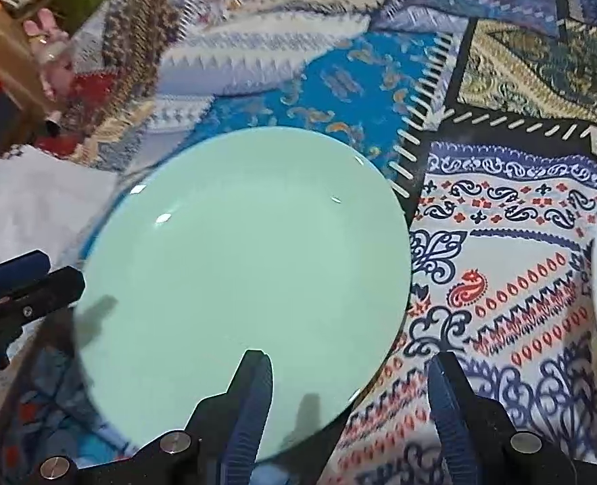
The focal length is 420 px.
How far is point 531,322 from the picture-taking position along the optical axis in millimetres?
138

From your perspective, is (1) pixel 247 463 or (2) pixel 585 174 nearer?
(1) pixel 247 463

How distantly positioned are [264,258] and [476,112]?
142 millimetres

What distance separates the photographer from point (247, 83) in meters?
0.406

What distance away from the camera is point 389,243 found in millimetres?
181

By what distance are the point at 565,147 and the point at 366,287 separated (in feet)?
0.414

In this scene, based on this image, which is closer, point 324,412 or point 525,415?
point 525,415

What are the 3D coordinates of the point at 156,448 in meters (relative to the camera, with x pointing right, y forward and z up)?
(-0.030, 0.074, -0.041)

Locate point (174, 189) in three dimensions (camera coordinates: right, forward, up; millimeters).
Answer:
(-76, 249, 33)

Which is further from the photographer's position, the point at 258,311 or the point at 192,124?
the point at 192,124

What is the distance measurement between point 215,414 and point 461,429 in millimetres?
55

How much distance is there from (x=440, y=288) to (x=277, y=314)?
7.4 cm

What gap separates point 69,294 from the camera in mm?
197

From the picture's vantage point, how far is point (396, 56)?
0.861 feet

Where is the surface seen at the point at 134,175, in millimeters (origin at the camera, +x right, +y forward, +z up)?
(-160, 382, 65)

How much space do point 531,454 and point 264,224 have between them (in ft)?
0.584

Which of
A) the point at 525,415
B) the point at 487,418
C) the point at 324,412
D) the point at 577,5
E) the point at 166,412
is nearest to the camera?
the point at 487,418

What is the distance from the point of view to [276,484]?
0.480ft

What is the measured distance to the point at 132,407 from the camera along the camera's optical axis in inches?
7.12

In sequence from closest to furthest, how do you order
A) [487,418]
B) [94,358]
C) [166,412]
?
1. [487,418]
2. [166,412]
3. [94,358]

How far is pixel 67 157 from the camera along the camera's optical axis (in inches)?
22.30

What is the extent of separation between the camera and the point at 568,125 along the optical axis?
18.8 centimetres

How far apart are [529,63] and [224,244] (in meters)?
0.226
